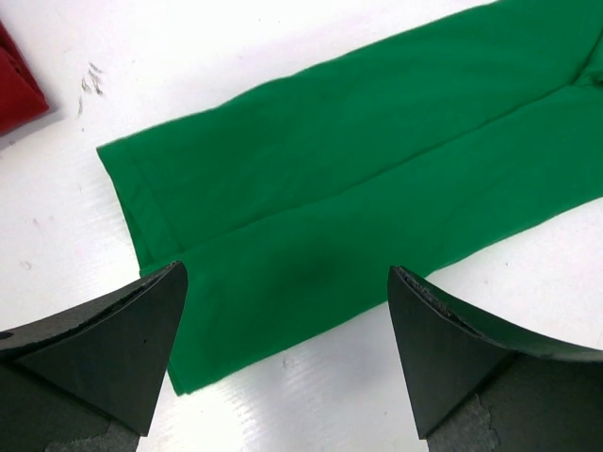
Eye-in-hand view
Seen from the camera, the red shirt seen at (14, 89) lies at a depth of 242 mm.
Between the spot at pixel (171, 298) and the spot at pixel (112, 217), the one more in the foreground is the spot at pixel (171, 298).
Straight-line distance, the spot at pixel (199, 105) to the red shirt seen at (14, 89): 119 mm.
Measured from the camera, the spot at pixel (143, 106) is 277 mm away.
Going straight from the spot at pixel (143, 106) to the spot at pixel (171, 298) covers 200 mm.
